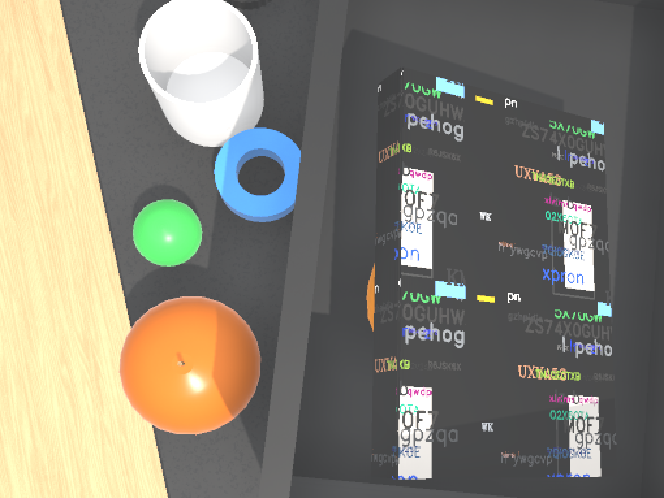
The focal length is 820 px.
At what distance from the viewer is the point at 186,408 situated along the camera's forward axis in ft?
1.528

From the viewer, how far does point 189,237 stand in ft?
1.695

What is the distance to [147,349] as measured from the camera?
46.8cm

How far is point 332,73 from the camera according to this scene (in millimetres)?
343

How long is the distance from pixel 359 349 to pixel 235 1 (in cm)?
25.2

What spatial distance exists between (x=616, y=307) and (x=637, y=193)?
8.3 centimetres

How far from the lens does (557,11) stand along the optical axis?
58.5cm

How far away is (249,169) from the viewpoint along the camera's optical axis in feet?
1.841

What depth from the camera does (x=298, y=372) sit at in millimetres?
324

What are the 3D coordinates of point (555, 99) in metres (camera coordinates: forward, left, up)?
(0.575, -0.159, 0.106)

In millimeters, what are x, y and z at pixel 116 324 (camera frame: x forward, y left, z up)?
(1269, 329, -116)

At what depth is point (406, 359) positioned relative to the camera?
412mm

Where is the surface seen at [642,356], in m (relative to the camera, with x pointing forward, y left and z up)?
(0.549, -0.214, -0.074)

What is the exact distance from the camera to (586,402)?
0.460 meters

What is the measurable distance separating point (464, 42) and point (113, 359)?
2.832ft
